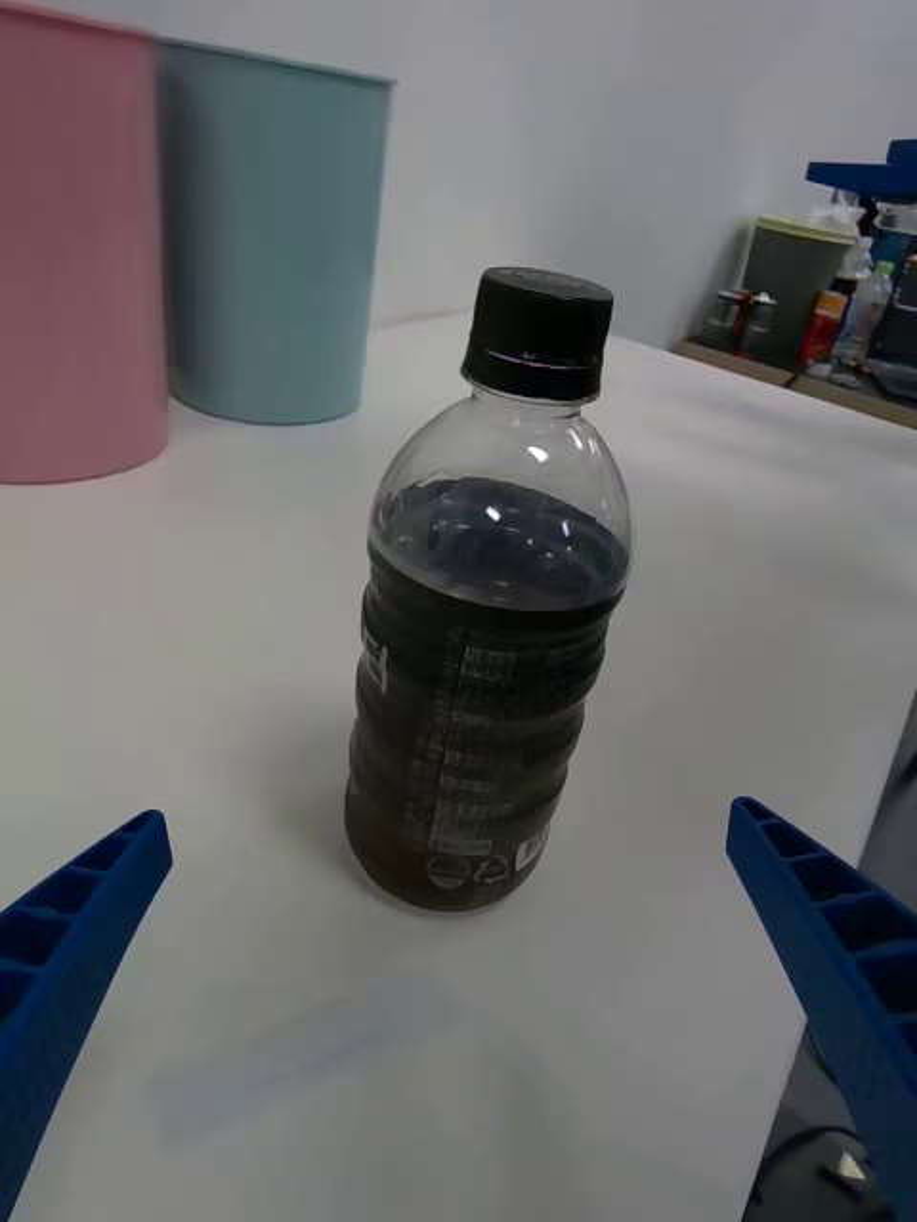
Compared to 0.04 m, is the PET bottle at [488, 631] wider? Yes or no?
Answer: yes
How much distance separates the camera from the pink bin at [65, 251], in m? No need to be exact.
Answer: approximately 0.38 m
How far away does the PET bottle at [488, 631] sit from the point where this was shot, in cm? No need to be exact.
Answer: approximately 17 cm
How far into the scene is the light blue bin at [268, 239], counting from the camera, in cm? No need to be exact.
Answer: approximately 48 cm
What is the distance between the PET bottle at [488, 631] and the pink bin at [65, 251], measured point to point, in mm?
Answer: approximately 343 mm
